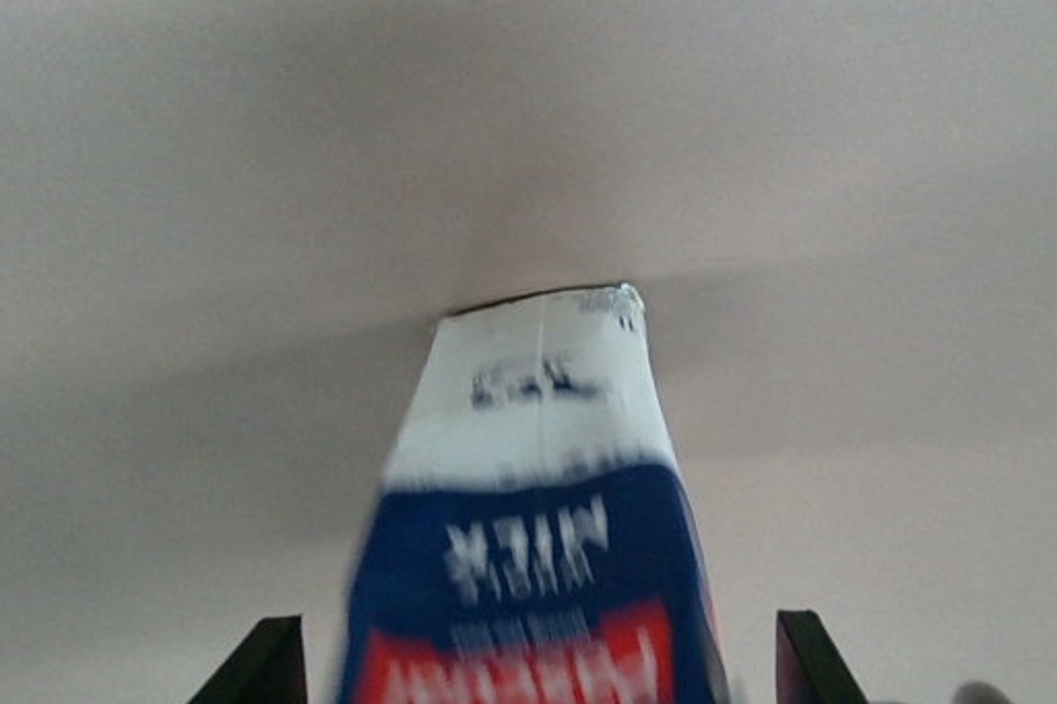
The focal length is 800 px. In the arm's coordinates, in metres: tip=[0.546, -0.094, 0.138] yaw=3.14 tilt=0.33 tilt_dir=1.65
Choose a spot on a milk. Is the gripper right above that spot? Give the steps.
Milk: at (527, 632)
Where the gripper would land: (540, 626)
Offset right in the picture ≈ -0.002 m
Offset up in the picture ≈ 0.011 m
Picture right, in the arm's axes = (cos(yaw), sin(yaw)) = (cos(3.14), sin(3.14)) = (-1.000, 0.002)
Picture up, in the arm's axes = (-sin(yaw), cos(yaw)) = (-0.002, -1.000)
Move = offset right × picture right + offset up × picture up = -0.002 × (-1.000, 0.002) + 0.011 × (-0.002, -1.000) = (0.002, -0.011) m
Target = tip + move = (0.546, -0.094) + (0.002, -0.011) = (0.548, -0.105) m
Length of the move = √(0.002² + (-0.011)²) = 0.011 m
Lined up (within 0.02 m)? 0.011 < 0.02, so yes
